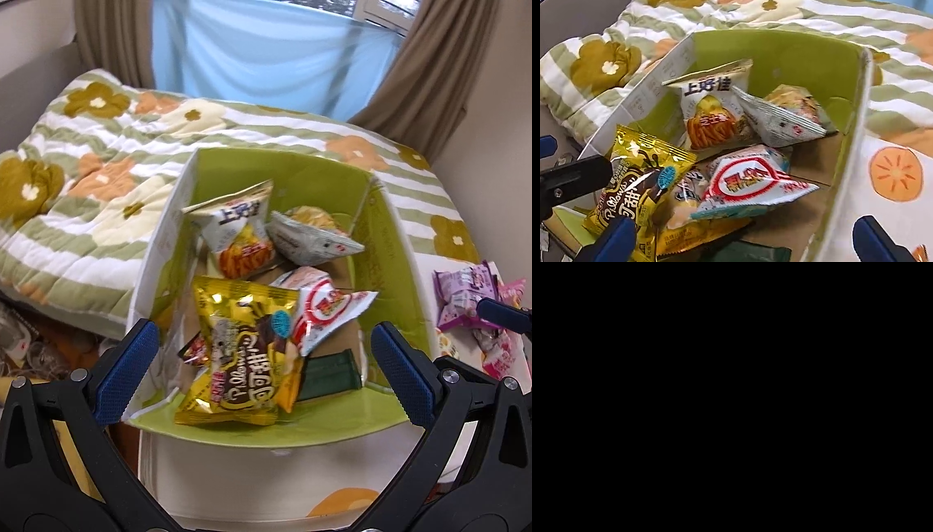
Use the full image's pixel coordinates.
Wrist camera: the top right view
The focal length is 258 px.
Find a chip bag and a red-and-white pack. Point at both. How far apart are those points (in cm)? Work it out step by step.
Chip bag: pixel (709, 107), depth ≈ 29.9 cm
Red-and-white pack: pixel (747, 182), depth ≈ 22.7 cm
Offset in the image plane ≈ 8.8 cm
Depth offset = 29.9 - 22.7 = 7.2 cm
Distance = sqrt(offset in the image plane^2 + depth offset^2) = sqrt(8.8^2 + 7.2^2) = 11.4 cm
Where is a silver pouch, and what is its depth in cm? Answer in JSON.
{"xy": [780, 115], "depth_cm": 26.5}
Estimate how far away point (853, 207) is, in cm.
27.6
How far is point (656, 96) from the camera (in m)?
0.319
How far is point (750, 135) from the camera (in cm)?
32.3
